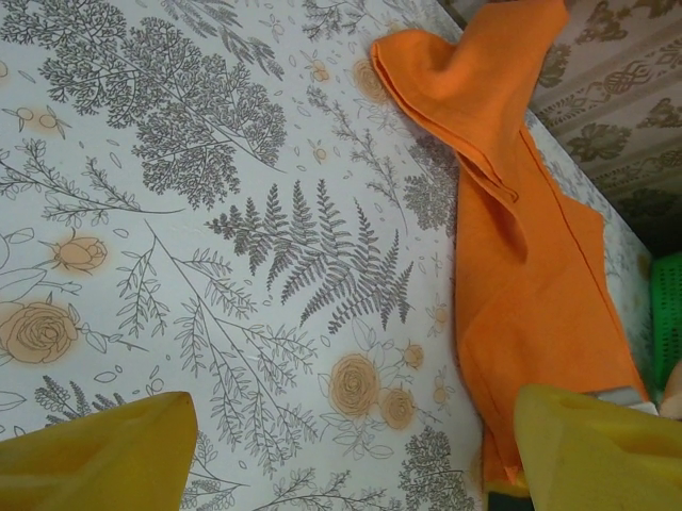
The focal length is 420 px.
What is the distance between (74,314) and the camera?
191 millimetres

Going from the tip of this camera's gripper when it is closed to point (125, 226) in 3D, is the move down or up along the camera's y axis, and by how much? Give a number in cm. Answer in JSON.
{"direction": "up", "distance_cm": 5.0}

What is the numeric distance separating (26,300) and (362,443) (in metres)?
0.20

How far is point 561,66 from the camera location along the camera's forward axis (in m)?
0.46

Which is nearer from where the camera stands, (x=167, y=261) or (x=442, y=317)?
(x=167, y=261)

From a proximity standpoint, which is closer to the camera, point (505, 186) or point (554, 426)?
point (554, 426)

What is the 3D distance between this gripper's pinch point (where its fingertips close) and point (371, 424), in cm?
19.5

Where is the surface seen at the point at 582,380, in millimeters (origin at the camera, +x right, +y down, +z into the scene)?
(236, 123, 408)

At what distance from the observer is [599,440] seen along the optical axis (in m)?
0.07

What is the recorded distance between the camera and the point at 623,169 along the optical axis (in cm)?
55.0

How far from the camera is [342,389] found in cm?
26.5

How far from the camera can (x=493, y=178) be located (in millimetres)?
340

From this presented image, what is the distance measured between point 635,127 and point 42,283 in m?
0.60

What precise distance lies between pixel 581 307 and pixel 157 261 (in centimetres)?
42.9

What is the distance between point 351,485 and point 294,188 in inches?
7.53

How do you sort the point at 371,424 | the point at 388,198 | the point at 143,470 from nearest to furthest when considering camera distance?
the point at 143,470
the point at 371,424
the point at 388,198

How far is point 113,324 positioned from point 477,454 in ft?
0.91

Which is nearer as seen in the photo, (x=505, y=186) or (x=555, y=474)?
(x=555, y=474)

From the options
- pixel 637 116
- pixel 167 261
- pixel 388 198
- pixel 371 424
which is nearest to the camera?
pixel 167 261

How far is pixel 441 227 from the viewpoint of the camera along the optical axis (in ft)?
1.15

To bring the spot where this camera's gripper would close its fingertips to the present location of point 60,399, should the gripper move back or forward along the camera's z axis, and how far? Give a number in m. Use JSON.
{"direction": "forward", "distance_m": 0.088}

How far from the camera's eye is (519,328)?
1.251ft

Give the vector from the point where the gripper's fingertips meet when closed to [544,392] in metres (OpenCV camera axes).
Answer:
(0.039, -0.006, -0.009)

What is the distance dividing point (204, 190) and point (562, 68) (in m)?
0.43

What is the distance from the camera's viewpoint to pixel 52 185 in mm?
196

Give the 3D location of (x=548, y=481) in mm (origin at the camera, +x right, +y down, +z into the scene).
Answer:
(39, 43, 79)

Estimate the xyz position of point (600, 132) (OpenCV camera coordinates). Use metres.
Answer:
(0.321, -0.155, 0.516)
